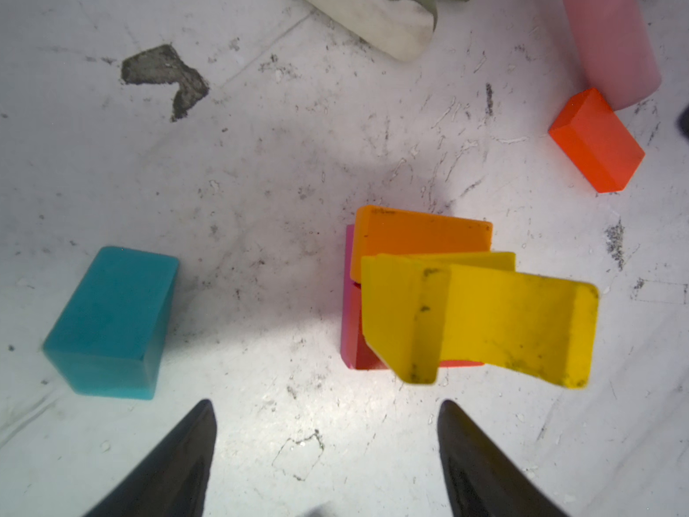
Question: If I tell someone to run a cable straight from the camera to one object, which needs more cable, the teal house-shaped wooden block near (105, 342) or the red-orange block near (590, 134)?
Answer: The red-orange block.

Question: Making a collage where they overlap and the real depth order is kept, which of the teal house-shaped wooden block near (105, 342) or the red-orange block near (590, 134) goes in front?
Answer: The teal house-shaped wooden block.

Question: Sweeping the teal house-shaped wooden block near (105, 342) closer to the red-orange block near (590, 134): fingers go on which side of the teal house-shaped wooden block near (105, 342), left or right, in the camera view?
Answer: Left.

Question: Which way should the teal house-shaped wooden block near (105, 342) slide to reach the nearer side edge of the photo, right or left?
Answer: Left.

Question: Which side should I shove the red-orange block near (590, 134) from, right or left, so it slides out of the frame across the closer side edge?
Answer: Left.

